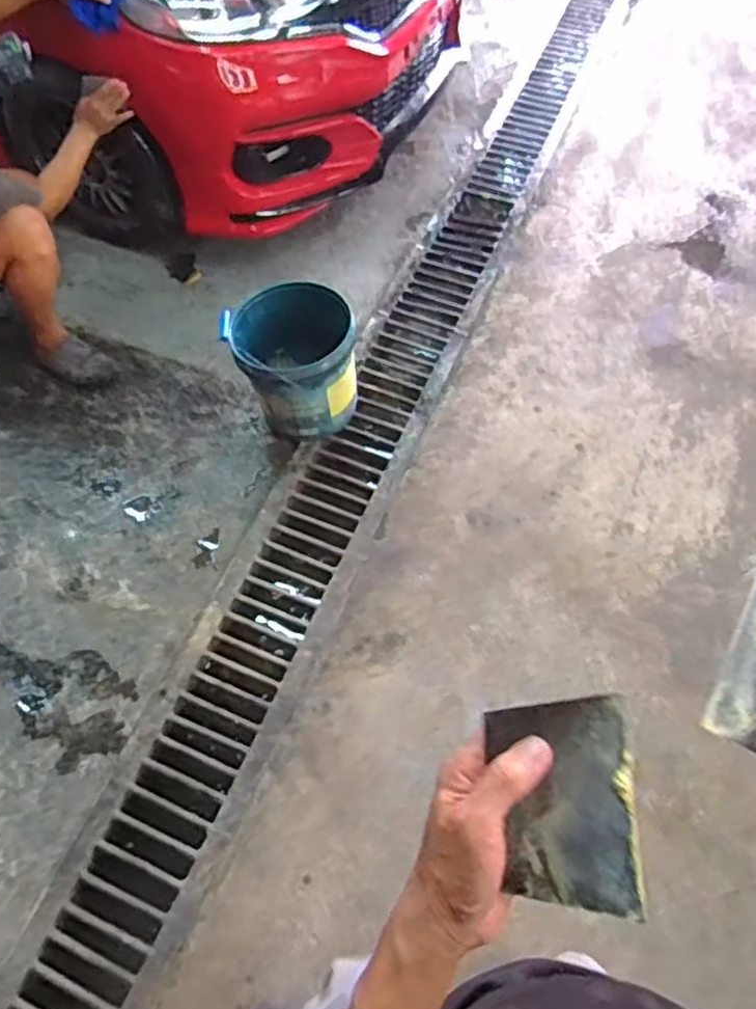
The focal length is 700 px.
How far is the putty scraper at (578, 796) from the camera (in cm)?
42.2
